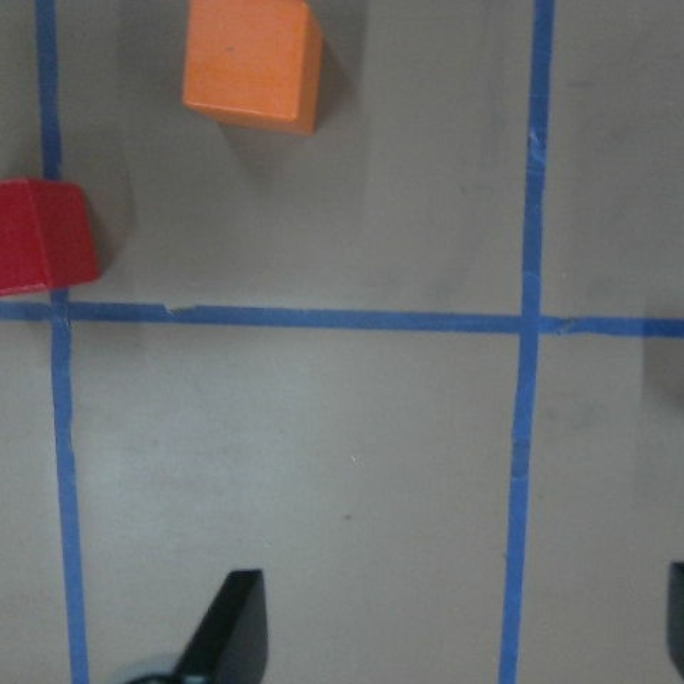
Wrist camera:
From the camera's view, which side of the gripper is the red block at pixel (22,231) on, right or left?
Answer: left
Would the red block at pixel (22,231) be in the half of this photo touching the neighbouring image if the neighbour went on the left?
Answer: yes
